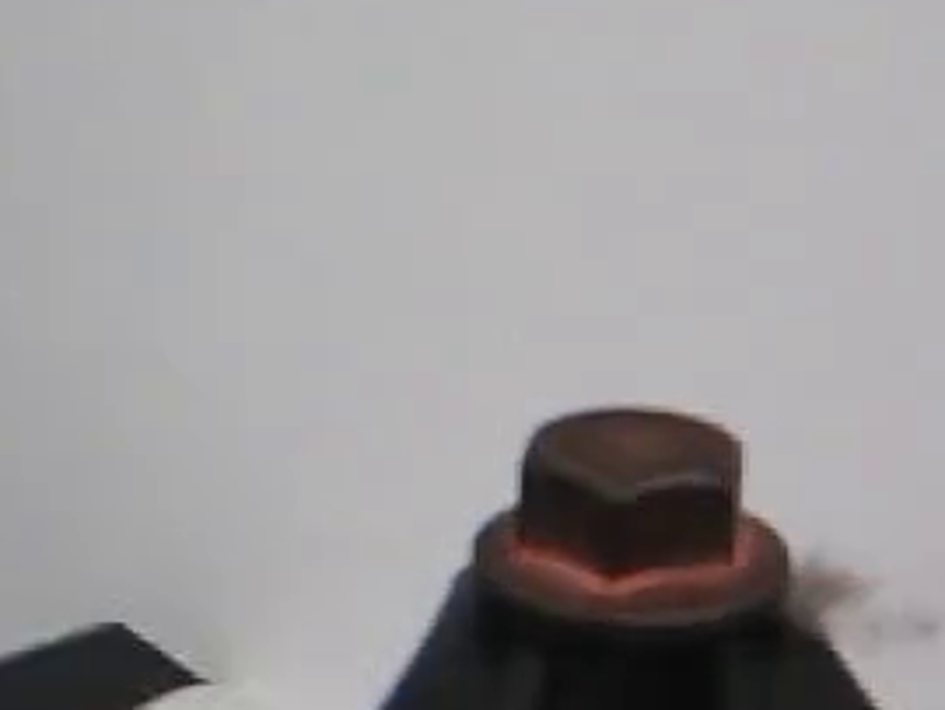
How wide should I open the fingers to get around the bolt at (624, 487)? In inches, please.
The bolt at (624, 487): about 0.5 in.
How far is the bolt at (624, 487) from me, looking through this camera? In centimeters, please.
Estimated at 10.2 cm.
